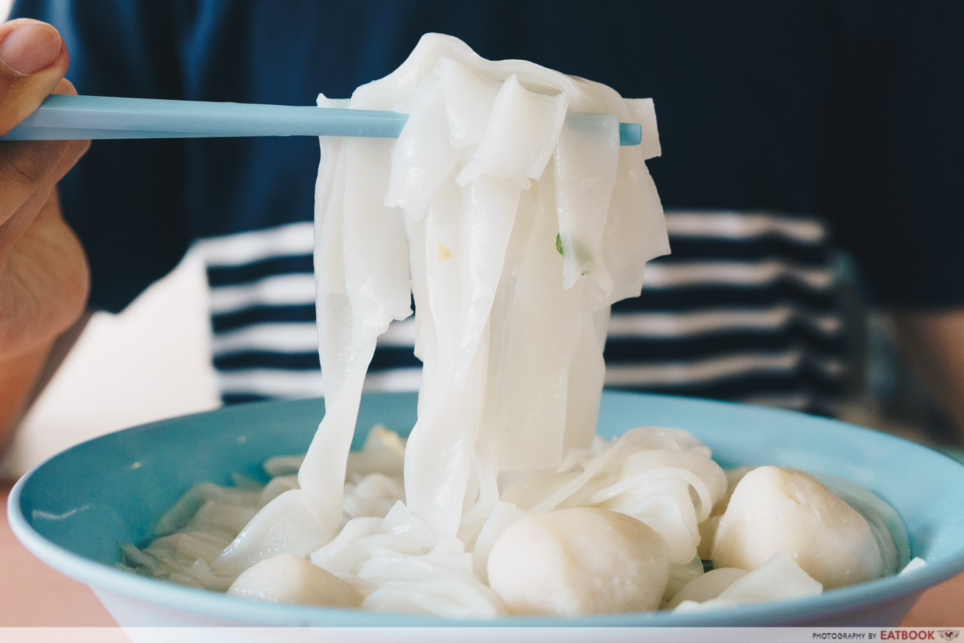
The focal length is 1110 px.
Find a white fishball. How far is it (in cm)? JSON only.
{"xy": [578, 563], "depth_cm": 23.3}
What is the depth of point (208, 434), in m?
0.328
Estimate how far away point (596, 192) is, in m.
0.288
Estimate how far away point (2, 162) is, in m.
0.270
